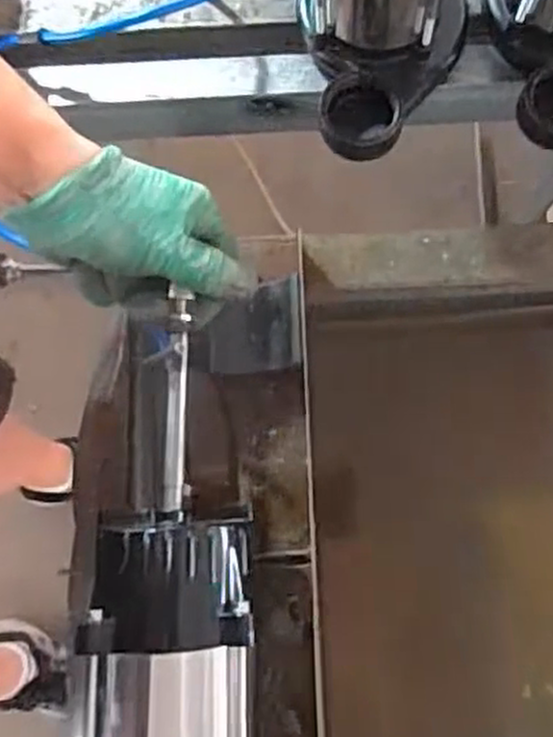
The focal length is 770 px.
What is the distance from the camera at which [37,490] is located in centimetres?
123.4

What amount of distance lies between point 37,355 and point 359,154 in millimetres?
990

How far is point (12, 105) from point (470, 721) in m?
0.61

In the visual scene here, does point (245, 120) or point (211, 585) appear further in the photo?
point (245, 120)

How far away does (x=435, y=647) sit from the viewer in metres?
0.74

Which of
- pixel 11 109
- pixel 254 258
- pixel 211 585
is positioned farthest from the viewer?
pixel 254 258

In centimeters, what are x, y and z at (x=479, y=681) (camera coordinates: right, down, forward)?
(17.9, 26.5, 71.3)

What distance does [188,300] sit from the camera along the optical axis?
1.497 feet

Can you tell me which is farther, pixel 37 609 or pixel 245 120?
pixel 37 609

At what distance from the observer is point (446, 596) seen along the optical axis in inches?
29.82

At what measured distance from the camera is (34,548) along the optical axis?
137.7 centimetres

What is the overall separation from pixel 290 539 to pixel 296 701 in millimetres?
89

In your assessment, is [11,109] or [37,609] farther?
[37,609]

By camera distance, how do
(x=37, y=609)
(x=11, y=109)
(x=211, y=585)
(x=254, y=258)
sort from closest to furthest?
(x=11, y=109) < (x=211, y=585) < (x=254, y=258) < (x=37, y=609)

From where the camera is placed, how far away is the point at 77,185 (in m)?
0.40

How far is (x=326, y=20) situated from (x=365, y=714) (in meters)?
0.59

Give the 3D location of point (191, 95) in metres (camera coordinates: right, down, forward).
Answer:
(-0.063, -0.203, 0.543)

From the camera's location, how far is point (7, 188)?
0.41 metres

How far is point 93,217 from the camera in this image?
0.41 meters

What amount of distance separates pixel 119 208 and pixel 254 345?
0.14 meters

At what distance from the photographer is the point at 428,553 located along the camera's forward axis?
777 millimetres

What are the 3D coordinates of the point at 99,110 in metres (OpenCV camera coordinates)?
(-0.132, -0.195, 0.555)

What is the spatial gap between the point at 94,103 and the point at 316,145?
76.8 cm
